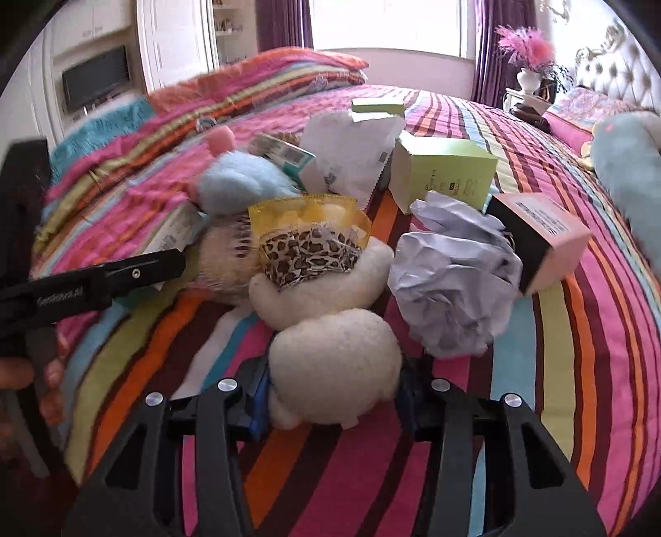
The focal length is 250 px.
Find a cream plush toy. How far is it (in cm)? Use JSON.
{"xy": [330, 326], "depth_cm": 9.0}
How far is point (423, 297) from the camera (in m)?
0.093
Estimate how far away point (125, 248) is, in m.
0.192
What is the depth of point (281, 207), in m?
0.116
